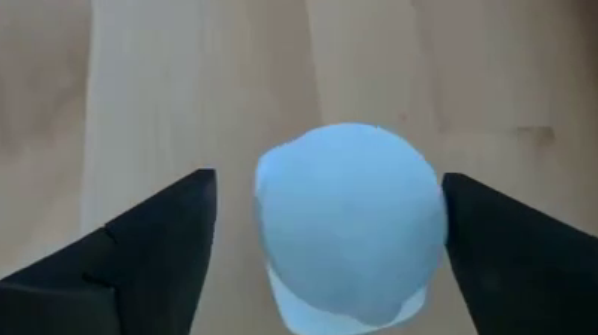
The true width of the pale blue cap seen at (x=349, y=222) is thirty-nine millimetres.
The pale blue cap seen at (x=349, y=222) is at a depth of one hundred millimetres.
